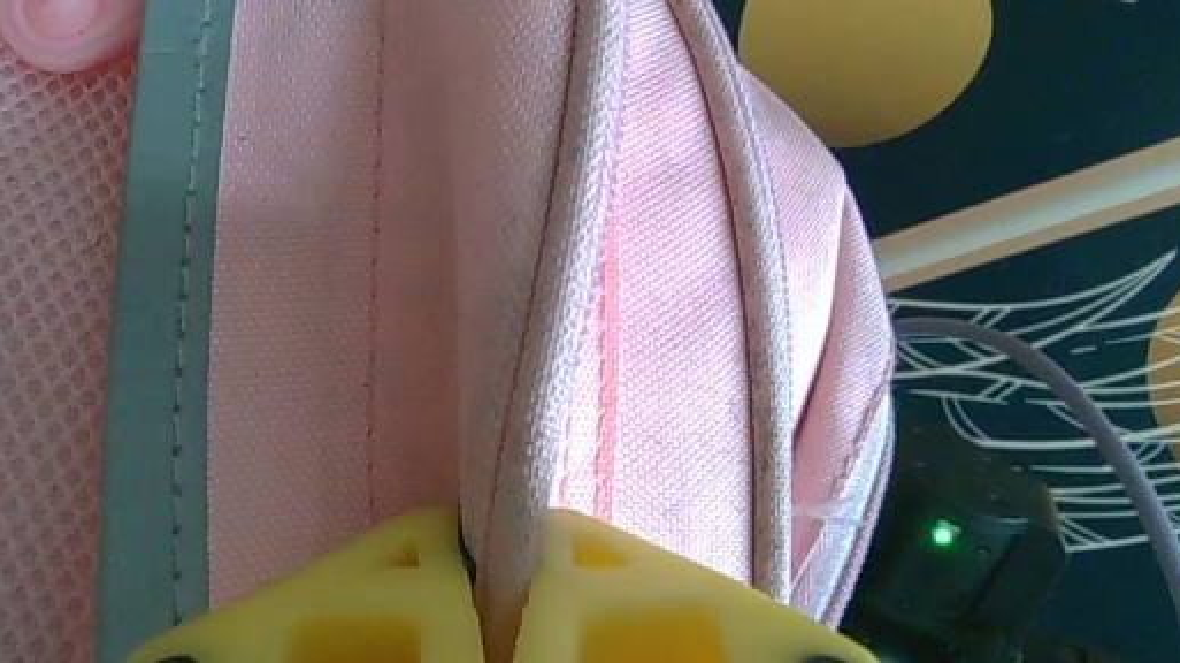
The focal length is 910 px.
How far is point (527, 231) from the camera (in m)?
0.096
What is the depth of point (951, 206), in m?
0.677
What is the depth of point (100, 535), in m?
0.106
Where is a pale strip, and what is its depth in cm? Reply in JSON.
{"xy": [1063, 206], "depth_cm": 64.2}
